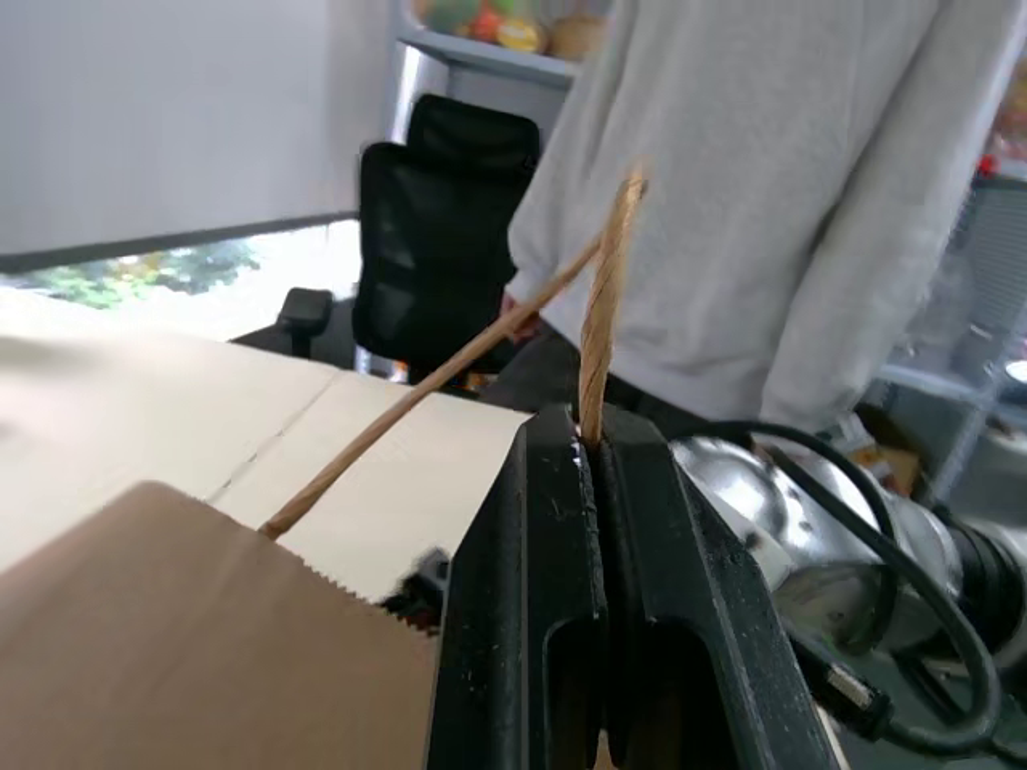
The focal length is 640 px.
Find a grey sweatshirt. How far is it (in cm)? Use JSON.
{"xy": [772, 177], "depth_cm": 56.9}
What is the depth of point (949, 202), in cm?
51.4
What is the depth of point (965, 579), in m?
0.26
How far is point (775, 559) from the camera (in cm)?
21.0
